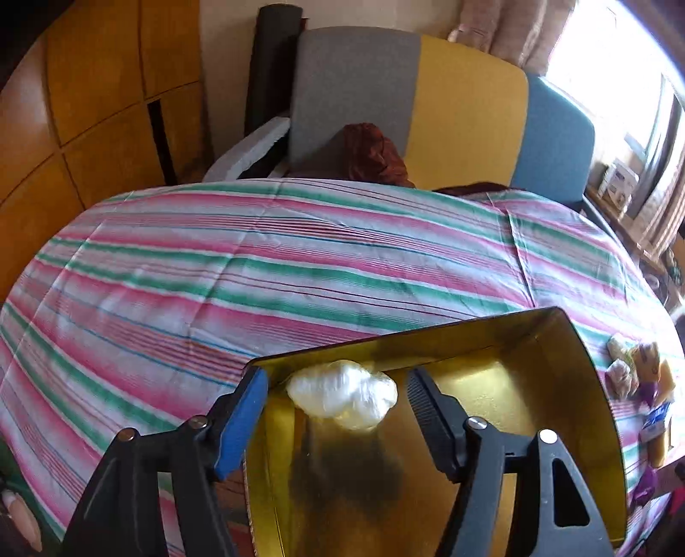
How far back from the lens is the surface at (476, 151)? ~65.3 cm
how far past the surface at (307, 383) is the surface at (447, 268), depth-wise ~12.1 cm
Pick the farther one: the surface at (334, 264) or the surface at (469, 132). the surface at (469, 132)
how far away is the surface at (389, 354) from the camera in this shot ~17.4 cm
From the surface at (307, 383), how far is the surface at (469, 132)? ~85.1 cm
